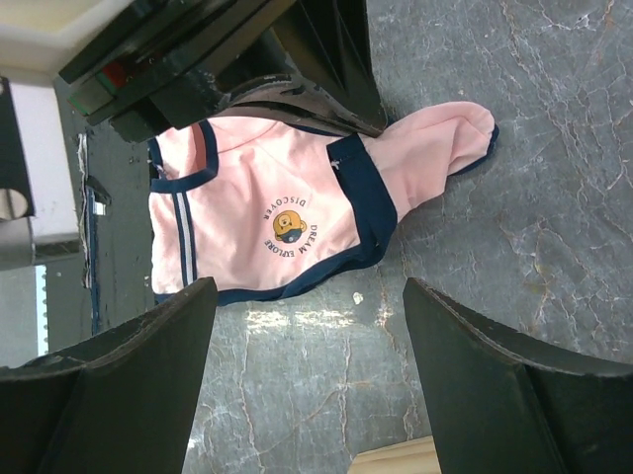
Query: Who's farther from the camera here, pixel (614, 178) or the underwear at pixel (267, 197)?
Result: underwear at pixel (267, 197)
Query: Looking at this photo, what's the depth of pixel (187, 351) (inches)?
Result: 4.6
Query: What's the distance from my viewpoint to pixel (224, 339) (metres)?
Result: 0.272
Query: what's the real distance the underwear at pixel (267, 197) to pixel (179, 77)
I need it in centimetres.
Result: 16.9
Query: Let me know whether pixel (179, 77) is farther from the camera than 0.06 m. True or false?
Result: True
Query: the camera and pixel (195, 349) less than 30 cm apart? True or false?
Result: True
